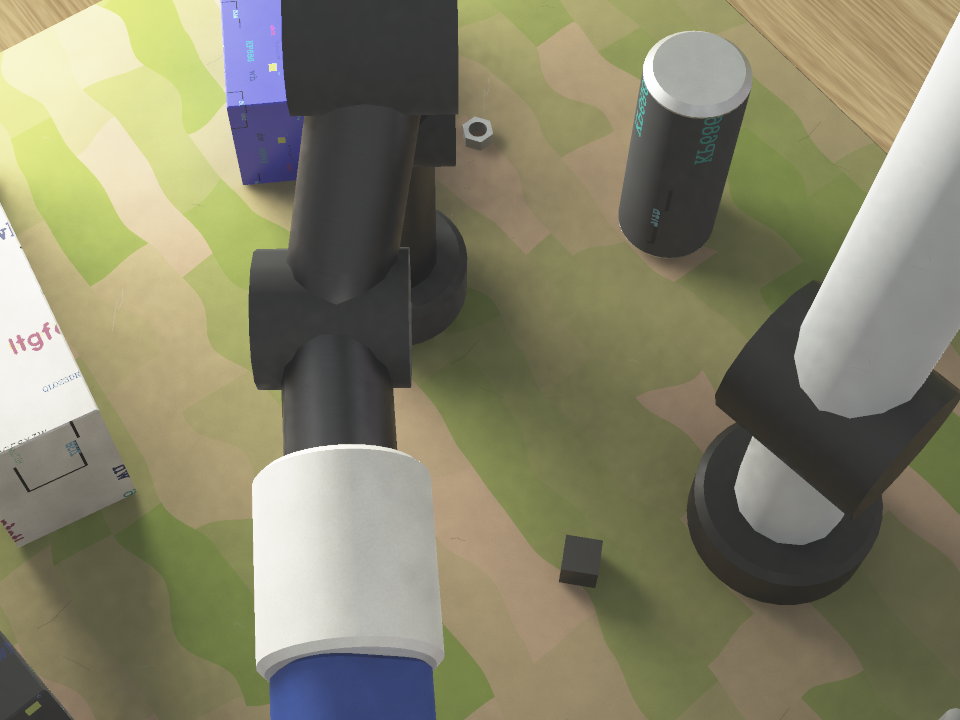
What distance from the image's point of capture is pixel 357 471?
561 mm

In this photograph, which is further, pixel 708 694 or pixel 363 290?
pixel 708 694

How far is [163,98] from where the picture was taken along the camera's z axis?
886mm

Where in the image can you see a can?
[682,142]

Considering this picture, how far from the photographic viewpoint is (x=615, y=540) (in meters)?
0.76

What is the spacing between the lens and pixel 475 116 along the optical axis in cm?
88.3

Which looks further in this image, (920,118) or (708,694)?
(708,694)

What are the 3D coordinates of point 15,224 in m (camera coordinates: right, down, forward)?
(-0.257, -0.075, 0.843)

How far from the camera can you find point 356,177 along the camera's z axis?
0.57 meters

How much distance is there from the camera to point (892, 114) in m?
1.86

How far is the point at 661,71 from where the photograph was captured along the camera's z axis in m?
0.73

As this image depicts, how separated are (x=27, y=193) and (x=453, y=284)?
254mm

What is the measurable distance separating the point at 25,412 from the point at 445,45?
0.27m

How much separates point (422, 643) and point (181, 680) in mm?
220

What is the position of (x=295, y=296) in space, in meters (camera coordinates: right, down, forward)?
(-0.072, -0.025, 0.598)

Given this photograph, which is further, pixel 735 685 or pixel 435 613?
pixel 735 685

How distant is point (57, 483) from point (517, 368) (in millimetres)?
242

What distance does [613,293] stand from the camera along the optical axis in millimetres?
828
